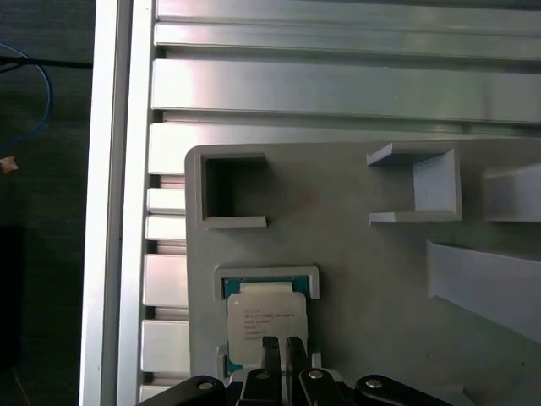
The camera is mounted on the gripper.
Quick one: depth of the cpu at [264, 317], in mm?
179 mm.
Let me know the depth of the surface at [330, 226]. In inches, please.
7.7 in.
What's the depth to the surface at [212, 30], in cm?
20.4 cm.
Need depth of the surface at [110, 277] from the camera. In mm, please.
202 mm.
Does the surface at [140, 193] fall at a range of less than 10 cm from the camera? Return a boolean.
False
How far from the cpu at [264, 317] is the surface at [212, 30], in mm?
172 mm.
